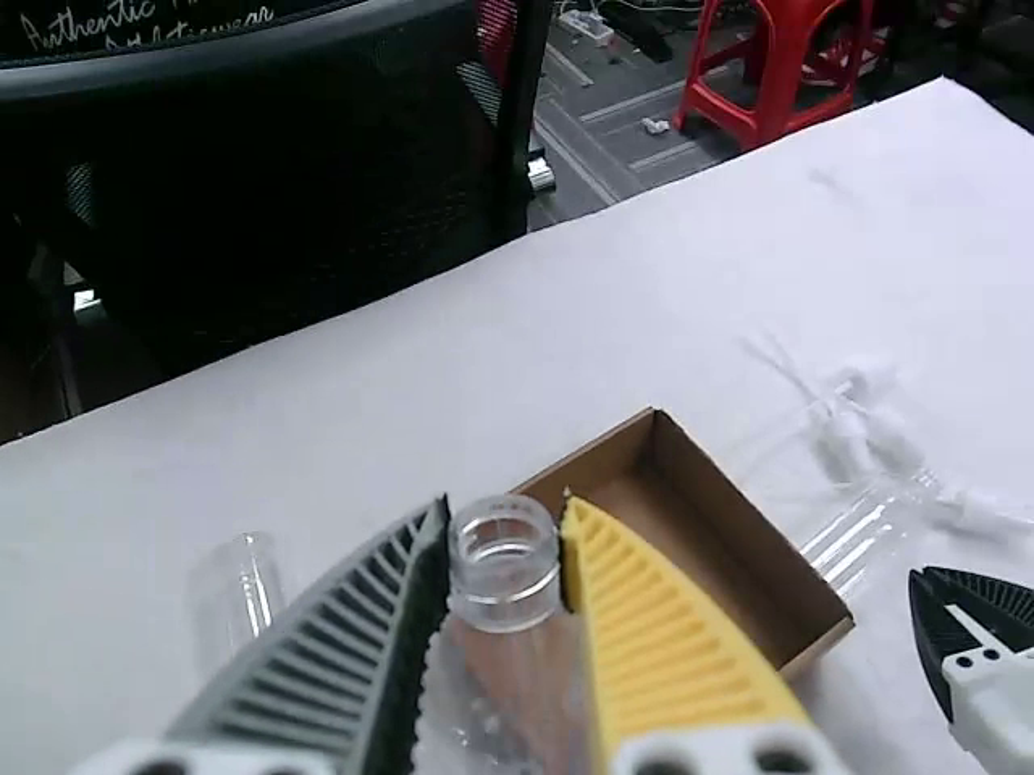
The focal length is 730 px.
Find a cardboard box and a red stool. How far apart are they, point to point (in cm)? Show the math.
Cardboard box: pixel (643, 472), depth ≈ 44.5 cm
Red stool: pixel (773, 121), depth ≈ 148.6 cm
Gap across the image ≈ 74.2 cm
Depth gap = 148.6 - 44.5 = 104.1 cm
Distance = sqrt(gap across the image^2 + depth gap^2) = sqrt(74.2^2 + 104.1^2) = 127.8 cm
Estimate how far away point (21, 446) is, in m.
0.491
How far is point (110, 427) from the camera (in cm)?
49.7
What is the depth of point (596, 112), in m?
1.806
